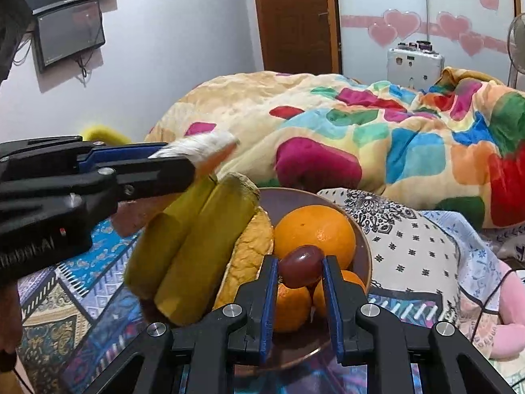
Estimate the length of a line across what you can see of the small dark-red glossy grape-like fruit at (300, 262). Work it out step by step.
True span ≈ 1.9 cm
Endpoints: (299, 247), (304, 286)
Span in pixels = √((304 − 299)² + (286 − 247)²) = 39 px
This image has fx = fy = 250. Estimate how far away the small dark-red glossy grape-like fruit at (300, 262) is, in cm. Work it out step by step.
Distance = focal length × true span / span in pixels = 250 × 1.9 / 39 = 12.2 cm
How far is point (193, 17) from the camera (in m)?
1.43
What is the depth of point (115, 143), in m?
1.09
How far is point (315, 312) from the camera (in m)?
0.15
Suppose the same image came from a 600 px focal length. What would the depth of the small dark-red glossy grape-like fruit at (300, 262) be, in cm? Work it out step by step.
Distance = focal length × true span / span in pixels = 600 × 1.9 / 39 = 29.2 cm
